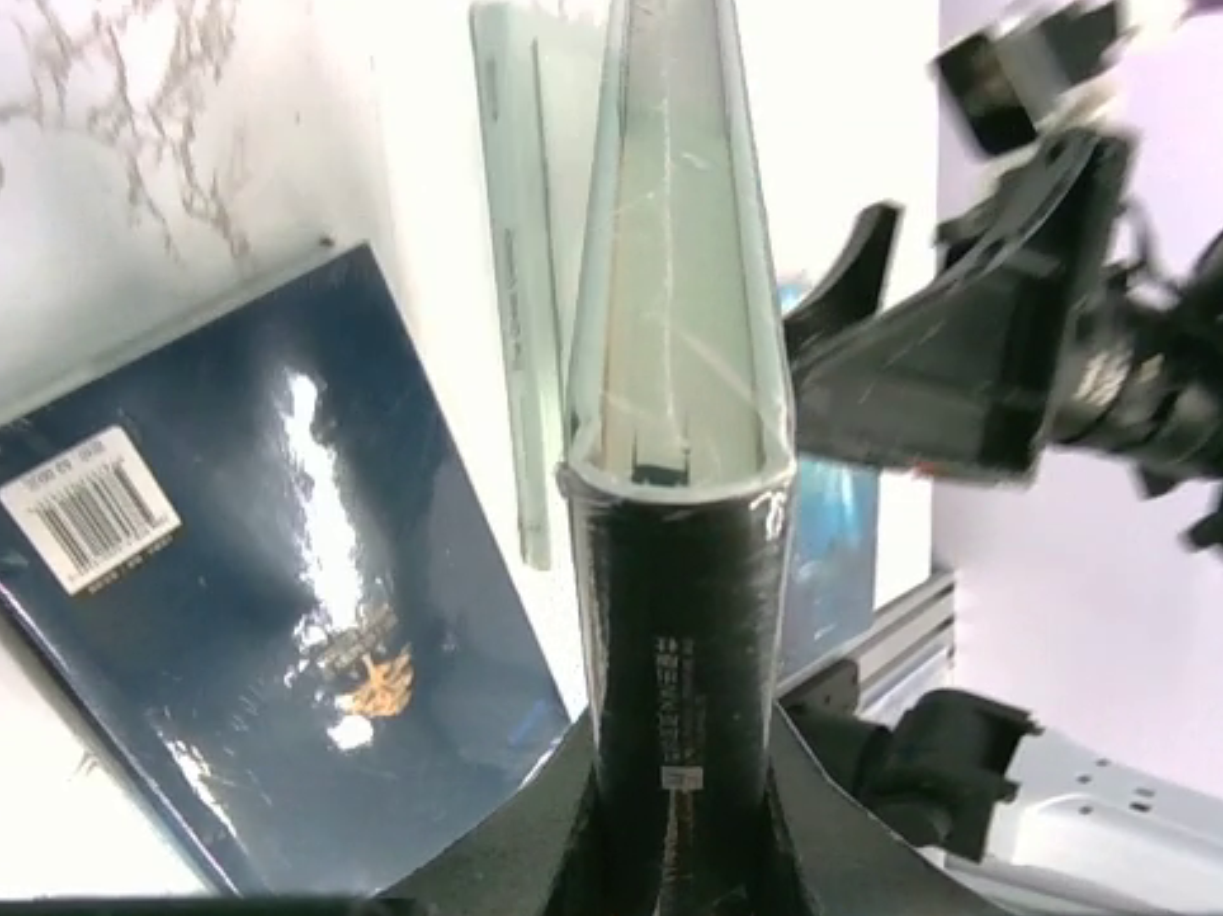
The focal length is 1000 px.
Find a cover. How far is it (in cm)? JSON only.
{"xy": [232, 539], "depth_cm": 29.2}
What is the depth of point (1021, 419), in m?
0.281
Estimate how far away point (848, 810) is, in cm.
9.7
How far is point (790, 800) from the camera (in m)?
0.100
